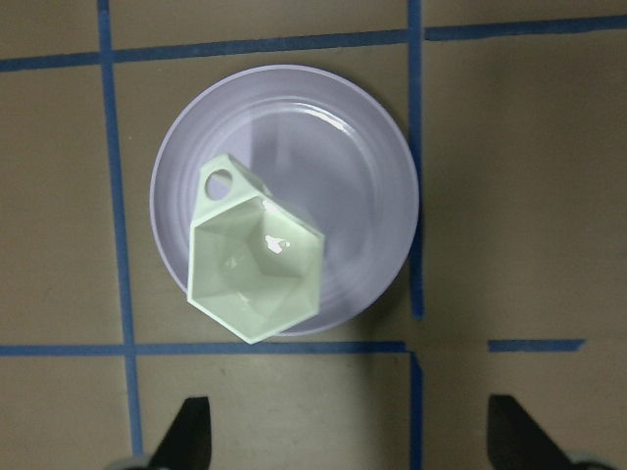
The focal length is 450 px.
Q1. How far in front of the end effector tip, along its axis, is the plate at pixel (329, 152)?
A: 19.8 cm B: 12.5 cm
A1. A: 19.8 cm

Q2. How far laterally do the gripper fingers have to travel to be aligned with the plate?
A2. 0.2 cm to the left

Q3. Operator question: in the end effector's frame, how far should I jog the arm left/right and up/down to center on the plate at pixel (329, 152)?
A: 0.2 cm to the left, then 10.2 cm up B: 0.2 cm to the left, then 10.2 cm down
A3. A: 0.2 cm to the left, then 10.2 cm up

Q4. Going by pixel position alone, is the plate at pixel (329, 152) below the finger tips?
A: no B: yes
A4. A: no

